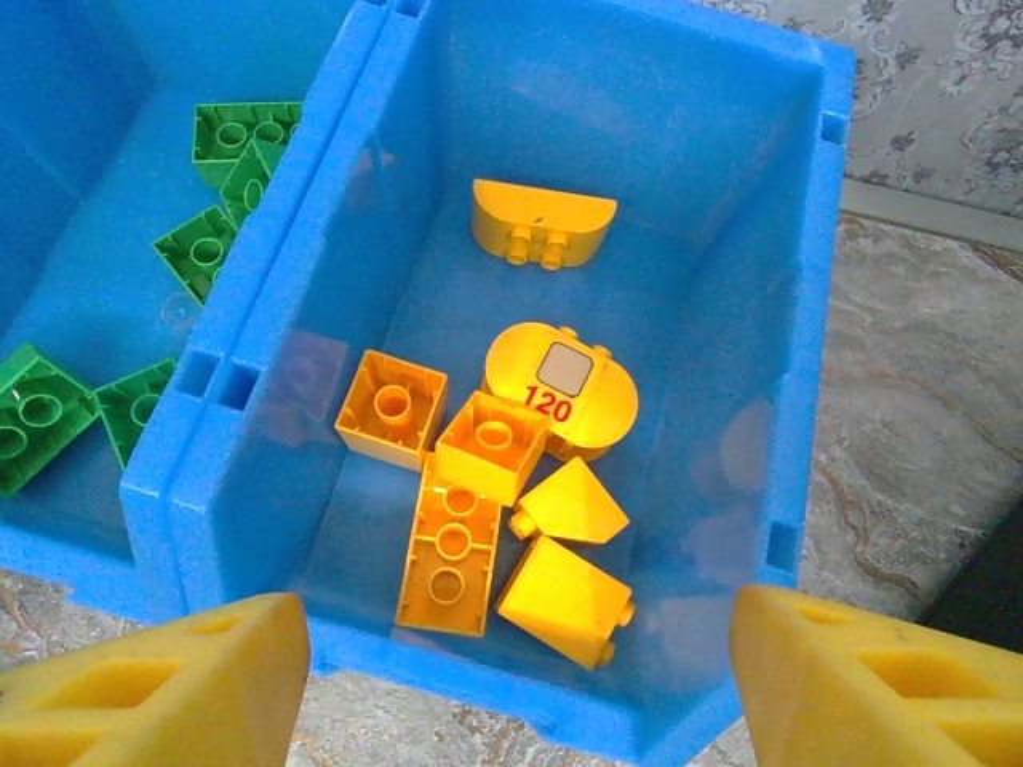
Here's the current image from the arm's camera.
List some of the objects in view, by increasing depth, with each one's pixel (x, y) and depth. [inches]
1. yellow toy block: [557, 596]; 8.6 in
2. yellow toy block: [491, 446]; 8.8 in
3. green toy block: [43, 409]; 9.0 in
4. yellow toy block: [571, 504]; 9.1 in
5. yellow toy block: [451, 550]; 9.1 in
6. yellow toy block: [392, 411]; 9.3 in
7. green toy block: [127, 405]; 9.4 in
8. yellow toy block: [590, 401]; 9.5 in
9. blue plastic bin: [720, 138]; 9.6 in
10. green toy block: [197, 250]; 10.2 in
11. green toy block: [248, 179]; 10.2 in
12. blue plastic bin: [98, 98]; 10.4 in
13. yellow toy block: [517, 224]; 10.5 in
14. green toy block: [222, 131]; 10.9 in

